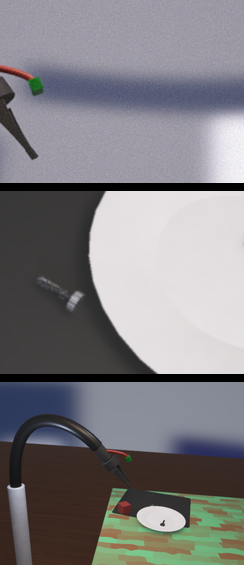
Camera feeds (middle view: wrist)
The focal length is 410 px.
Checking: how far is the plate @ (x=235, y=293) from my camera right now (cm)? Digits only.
28.6
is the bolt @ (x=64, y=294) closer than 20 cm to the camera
No
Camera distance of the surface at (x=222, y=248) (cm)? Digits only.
30.4
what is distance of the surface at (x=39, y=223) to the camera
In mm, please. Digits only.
301
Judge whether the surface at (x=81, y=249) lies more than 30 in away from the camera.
No
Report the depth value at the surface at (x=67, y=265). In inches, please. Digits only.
11.3
